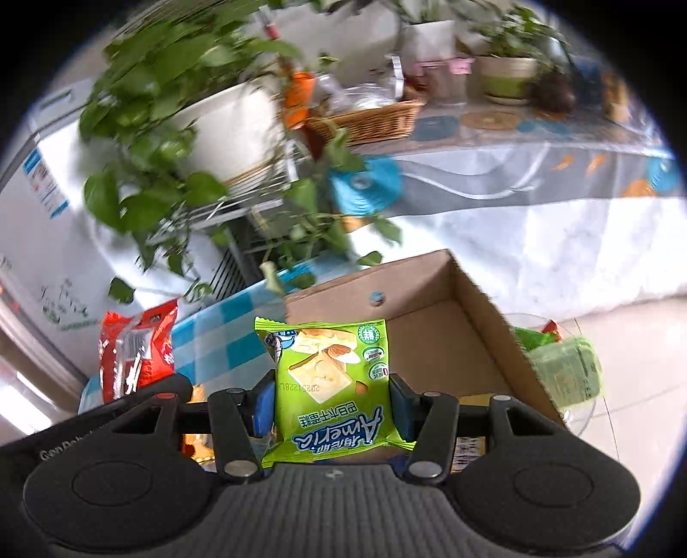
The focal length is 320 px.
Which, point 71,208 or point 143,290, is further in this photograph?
point 143,290

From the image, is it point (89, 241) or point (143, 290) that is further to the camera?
point (143, 290)

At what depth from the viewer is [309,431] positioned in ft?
0.37

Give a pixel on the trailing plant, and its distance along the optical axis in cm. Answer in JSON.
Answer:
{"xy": [301, 232], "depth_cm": 43.9}

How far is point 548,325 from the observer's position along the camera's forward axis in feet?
1.46

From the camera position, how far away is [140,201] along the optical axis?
0.32 m

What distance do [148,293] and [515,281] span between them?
0.66 meters

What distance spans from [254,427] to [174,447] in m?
0.03

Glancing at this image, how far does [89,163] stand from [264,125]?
0.951ft

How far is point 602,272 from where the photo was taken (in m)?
0.47

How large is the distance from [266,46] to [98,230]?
35.7 centimetres

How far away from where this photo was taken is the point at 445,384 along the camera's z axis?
0.29 metres

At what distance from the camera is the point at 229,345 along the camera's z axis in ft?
1.45

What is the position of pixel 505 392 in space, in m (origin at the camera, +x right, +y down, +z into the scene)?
(0.160, 0.092, 0.257)

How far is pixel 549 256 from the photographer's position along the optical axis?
471 millimetres

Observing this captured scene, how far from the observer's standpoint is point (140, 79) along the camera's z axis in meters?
0.23

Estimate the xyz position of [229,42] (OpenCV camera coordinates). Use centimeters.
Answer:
(-12.6, -30.4, 28.2)

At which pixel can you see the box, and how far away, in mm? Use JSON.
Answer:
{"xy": [485, 326], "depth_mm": 295}

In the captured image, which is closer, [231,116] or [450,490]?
[450,490]

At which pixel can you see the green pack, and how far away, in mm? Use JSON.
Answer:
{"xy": [331, 386], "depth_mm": 124}
